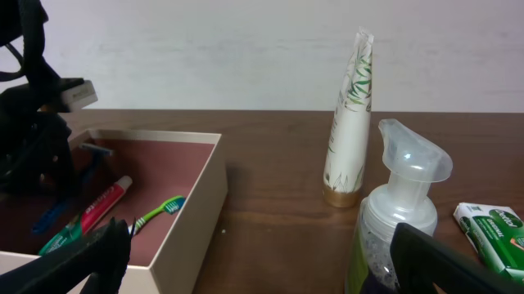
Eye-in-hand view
Prompt: Do you agree or disagree: the gripper isn't to the left of the toothpaste tube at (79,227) in the wrist camera image.
Response: Agree

Prompt: If a robot that mixes up left and right were told to grab the one on the right in this view, which of the bottle at (397,203) or the toothpaste tube would it grab?
Response: The toothpaste tube

Prompt: If the camera pans right, will the bottle at (397,203) drift toward the middle of the frame?
Response: Yes

Prompt: If the camera focused exactly on the toothpaste tube, would the bottle at (397,203) be blurred because it lies behind the focus or in front of the focus?
Response: In front of the focus

